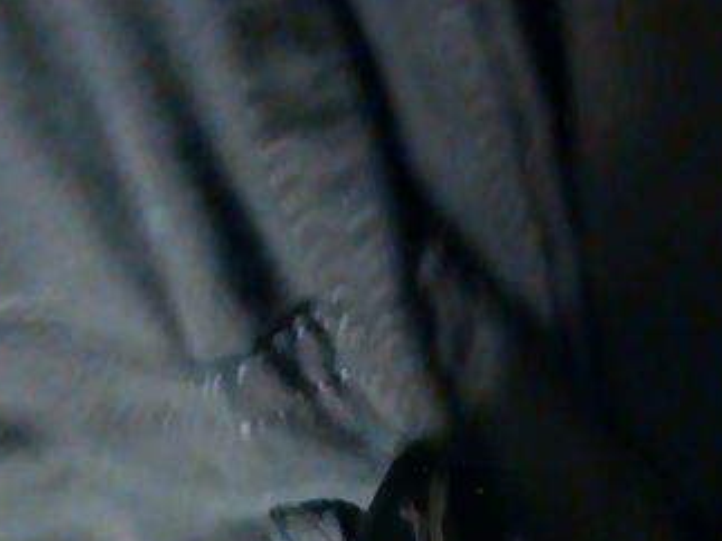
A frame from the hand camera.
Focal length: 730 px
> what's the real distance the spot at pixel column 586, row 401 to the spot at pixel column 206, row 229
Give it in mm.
roughly 67 mm
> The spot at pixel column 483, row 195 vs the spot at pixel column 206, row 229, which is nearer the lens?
the spot at pixel column 483, row 195
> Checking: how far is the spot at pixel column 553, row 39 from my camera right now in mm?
roughly 78 mm
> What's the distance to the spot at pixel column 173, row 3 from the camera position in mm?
roughly 106 mm
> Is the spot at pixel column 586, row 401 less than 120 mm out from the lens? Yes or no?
yes
